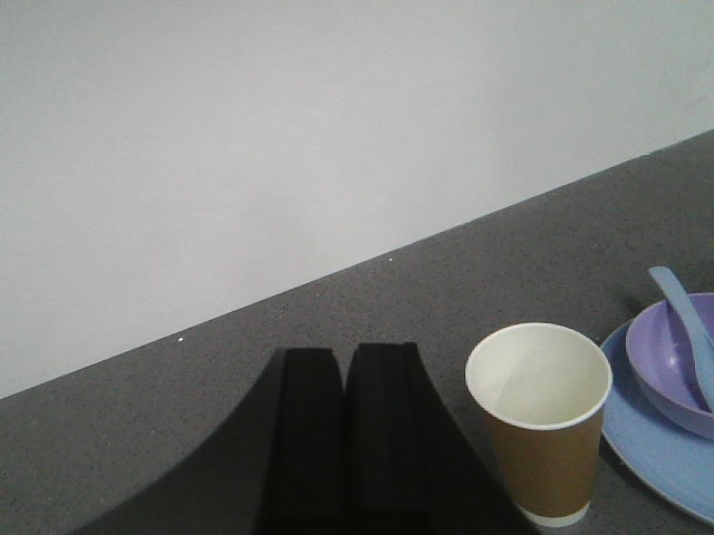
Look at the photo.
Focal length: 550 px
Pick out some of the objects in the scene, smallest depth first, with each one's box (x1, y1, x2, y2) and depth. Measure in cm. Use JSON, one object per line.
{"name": "brown paper cup", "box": [465, 323, 612, 527], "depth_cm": 40.3}
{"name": "blue plate", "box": [601, 323, 714, 525], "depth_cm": 41.0}
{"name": "light blue spoon", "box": [648, 266, 714, 410], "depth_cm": 44.9}
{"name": "purple bowl", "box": [626, 293, 714, 439], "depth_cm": 47.7}

